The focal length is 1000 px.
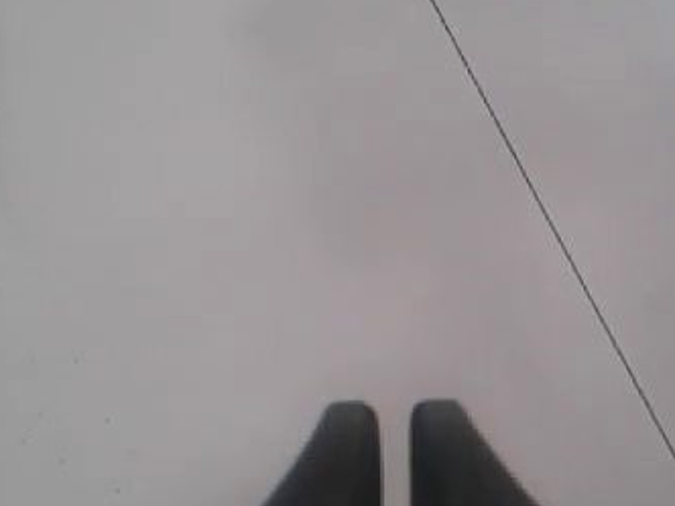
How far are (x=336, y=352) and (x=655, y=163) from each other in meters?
0.356

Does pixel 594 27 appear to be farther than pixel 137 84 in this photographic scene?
Yes

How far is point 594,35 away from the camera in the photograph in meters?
0.825

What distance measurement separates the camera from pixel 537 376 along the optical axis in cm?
74.8

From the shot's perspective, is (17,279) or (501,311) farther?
(501,311)

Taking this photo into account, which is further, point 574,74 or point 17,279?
point 574,74

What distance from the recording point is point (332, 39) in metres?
0.698

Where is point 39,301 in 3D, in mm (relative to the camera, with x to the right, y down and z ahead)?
(-170, 28, 587)

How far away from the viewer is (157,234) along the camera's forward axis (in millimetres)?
623

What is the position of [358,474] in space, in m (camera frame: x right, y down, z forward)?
(0.002, 0.021, 0.094)

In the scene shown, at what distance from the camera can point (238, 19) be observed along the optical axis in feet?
2.190

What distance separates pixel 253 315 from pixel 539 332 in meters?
0.235

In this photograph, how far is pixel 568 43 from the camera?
811 mm

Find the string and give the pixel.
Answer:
[539,200]

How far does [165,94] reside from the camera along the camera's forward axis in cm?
63.7

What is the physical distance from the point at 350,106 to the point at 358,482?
0.619 metres

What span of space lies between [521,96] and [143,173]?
0.316 meters

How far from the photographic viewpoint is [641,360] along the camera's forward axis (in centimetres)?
81.4
